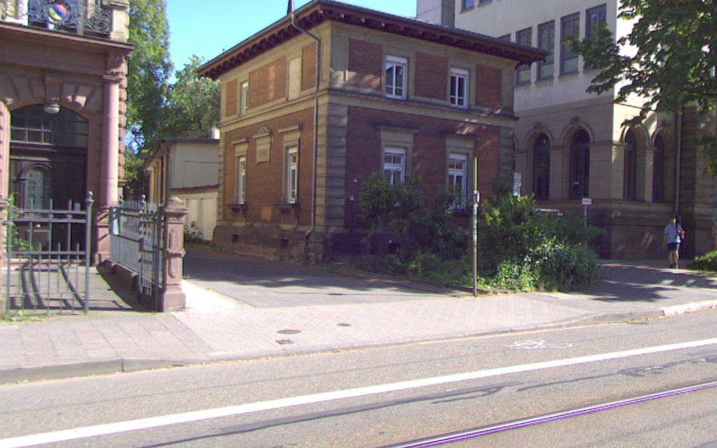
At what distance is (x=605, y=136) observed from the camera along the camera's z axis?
2589 cm

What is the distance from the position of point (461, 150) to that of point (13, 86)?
13.5m

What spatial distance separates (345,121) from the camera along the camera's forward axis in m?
19.3

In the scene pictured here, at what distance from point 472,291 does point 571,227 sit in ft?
18.5

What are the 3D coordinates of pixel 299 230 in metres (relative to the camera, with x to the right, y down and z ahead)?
(-1.86, 0.20, 19.92)

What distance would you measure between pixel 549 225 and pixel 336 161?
6566mm

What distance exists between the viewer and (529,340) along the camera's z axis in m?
8.65

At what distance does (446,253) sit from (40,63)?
1078 cm

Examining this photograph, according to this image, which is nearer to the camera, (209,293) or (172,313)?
(172,313)

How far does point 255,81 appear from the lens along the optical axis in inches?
921

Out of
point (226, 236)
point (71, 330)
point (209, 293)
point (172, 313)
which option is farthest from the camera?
point (226, 236)

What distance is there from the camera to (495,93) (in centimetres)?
2246

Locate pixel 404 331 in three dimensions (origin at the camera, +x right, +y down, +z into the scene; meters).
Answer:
(0.68, 1.53, 9.48)

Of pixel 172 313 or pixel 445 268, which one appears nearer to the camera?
pixel 172 313

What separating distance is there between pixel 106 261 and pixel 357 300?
587 cm

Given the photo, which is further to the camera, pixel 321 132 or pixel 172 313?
pixel 321 132

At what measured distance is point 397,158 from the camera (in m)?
20.5

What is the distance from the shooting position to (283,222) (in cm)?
2125

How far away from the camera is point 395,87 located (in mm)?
22190

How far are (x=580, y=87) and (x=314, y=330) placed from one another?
21.7 metres

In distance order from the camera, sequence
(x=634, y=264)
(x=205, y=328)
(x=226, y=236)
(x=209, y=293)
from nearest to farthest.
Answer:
(x=205, y=328), (x=209, y=293), (x=634, y=264), (x=226, y=236)

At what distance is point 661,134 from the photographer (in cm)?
2811

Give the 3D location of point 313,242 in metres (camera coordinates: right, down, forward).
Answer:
(-1.30, 0.53, 18.71)
